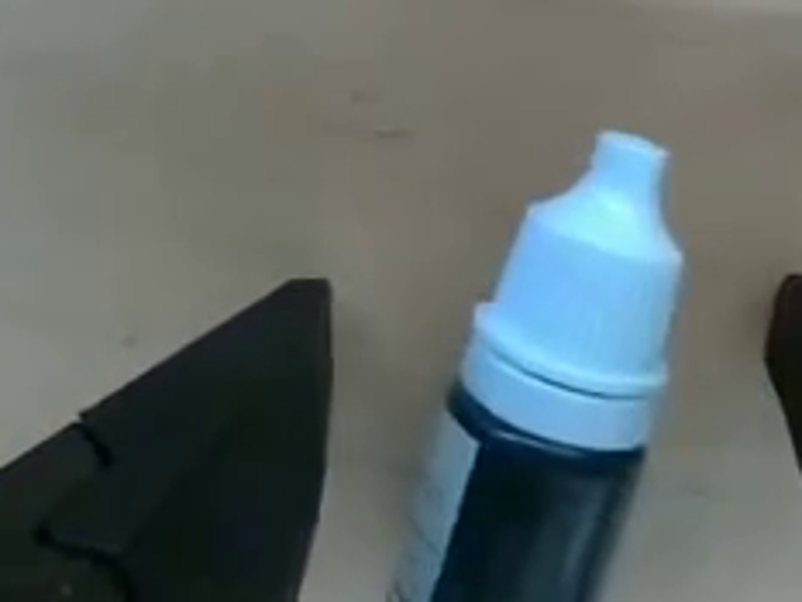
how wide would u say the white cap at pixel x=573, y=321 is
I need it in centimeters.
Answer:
1.4
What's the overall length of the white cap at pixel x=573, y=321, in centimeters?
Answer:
2.2
